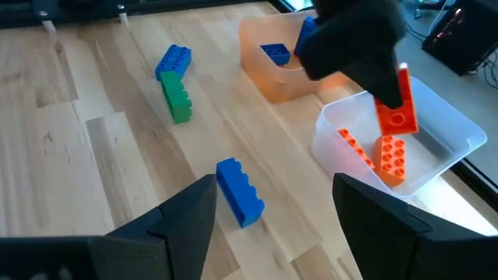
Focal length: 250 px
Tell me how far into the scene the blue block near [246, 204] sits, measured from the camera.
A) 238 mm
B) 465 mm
A
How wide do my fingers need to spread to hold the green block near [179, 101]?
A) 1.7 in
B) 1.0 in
B
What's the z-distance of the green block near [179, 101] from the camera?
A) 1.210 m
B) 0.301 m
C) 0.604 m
B
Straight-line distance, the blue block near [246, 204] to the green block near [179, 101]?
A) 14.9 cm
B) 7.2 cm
A
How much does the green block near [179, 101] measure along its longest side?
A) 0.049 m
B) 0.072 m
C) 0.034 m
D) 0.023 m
B
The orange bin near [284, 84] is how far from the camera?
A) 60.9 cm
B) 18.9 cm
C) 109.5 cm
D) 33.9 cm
D
